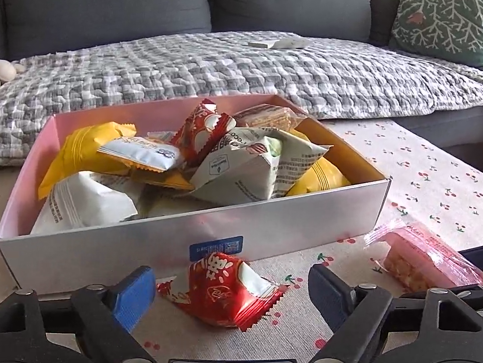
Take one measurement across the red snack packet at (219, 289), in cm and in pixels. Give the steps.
True span ≈ 3.4 cm
Edge pixels: (202, 320), (238, 258)
Span in pixels = √((238 - 202)² + (320 - 258)²) = 72 px
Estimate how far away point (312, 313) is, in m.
0.166
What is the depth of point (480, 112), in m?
0.572
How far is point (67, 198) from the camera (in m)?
0.168
